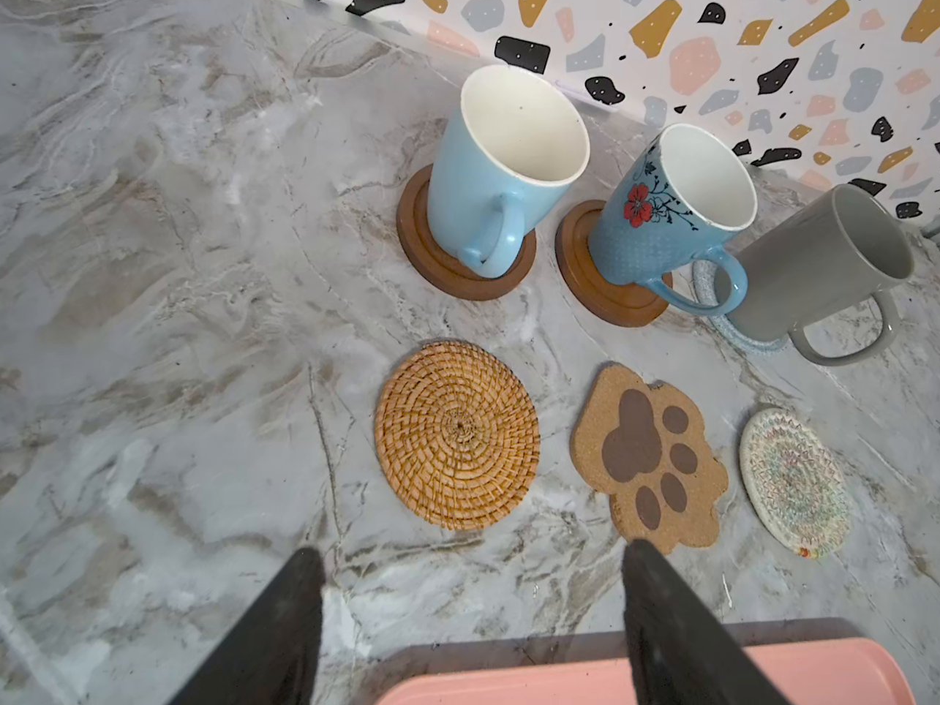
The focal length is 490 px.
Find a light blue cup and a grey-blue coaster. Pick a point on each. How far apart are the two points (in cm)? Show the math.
Light blue cup: at (516, 148), depth ≈ 32.4 cm
Grey-blue coaster: at (745, 347), depth ≈ 42.9 cm
Gap in the image plane ≈ 24.9 cm
Depth gap = 42.9 − 32.4 = 10.5 cm
Straight-line distance = √(gap in the image plane² + depth gap²) = √(24.9² + 10.5²) = 27.0 cm
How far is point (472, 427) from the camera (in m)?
0.304
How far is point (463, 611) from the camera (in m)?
0.265
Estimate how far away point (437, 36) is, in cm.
47.8
